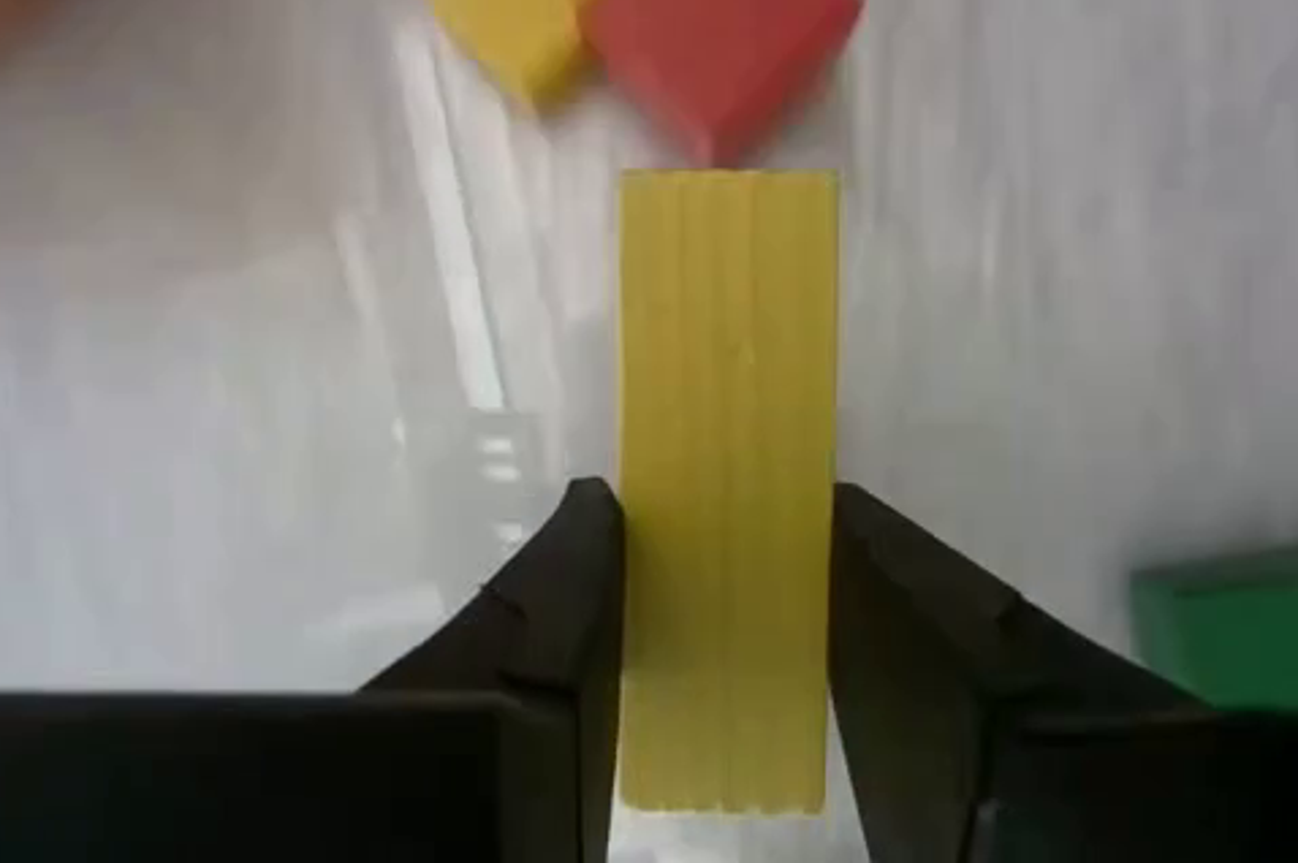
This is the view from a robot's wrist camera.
(1) Scanning upward from the bottom edge of the image, which of the long yellow bar or the red block near (723,9) do you hit first?
Solution: The long yellow bar.
(2) If the photo is trimmed a little at a time from the bottom, which of the long yellow bar or the red block near (723,9) gets cut off first?
Solution: The long yellow bar.
